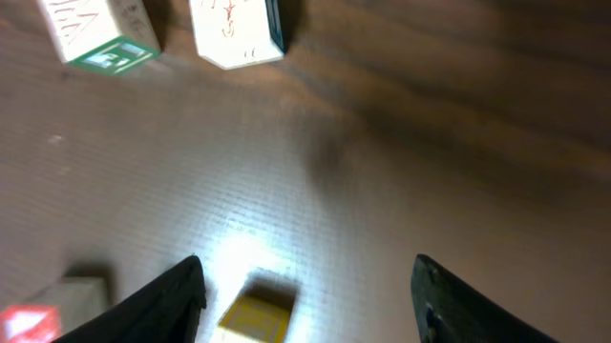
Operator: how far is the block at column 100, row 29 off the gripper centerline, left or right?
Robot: 8.4 centimetres to the left
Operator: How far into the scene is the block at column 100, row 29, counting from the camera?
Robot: ~12.7 centimetres
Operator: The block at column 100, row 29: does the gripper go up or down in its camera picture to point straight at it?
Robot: up
